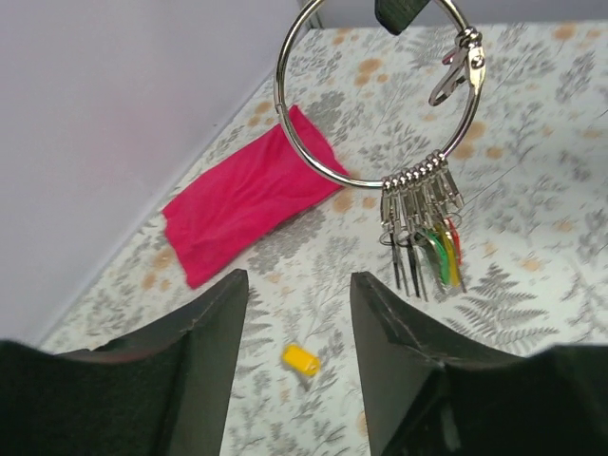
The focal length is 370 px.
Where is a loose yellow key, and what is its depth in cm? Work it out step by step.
Pixel: (301, 359)
Edges: (283, 350), (318, 370)
Span in the image = √((318 - 283)² + (370 - 350)²) = 40 px
Physical span ≈ 4.7 cm
Depth = focal length · physical span / span in the image = 370 · 4.7 / 40 = 43.5 cm
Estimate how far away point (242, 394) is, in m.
0.43
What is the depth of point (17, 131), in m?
0.52
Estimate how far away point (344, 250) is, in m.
0.48
